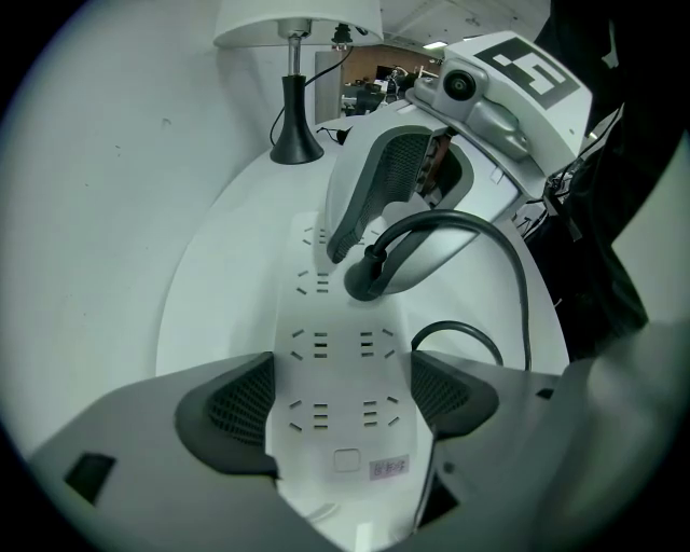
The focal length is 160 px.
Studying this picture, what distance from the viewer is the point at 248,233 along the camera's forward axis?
0.527 feet

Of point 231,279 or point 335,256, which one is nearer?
point 335,256

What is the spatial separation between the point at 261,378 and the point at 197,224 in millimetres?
209

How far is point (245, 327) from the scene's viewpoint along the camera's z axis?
115 millimetres

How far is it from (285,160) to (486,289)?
1.149 ft

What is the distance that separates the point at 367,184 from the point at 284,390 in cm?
11.3

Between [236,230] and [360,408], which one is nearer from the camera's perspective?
[360,408]

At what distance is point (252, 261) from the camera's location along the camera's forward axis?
0.144 meters

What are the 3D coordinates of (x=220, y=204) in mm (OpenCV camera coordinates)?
(-172, -100, 179)

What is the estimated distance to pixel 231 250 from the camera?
147 millimetres

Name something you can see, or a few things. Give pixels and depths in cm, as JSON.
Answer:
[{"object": "power strip", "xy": [346, 313], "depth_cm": 9.5}]

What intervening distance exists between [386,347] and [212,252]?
186mm

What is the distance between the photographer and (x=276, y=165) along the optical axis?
240 mm

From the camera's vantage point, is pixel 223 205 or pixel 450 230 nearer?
pixel 450 230

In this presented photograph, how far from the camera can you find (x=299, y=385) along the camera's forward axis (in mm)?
75

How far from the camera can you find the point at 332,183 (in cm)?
7.7

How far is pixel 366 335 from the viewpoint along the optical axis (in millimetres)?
92

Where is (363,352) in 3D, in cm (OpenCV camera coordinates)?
(1.0, 4.3, 8.8)
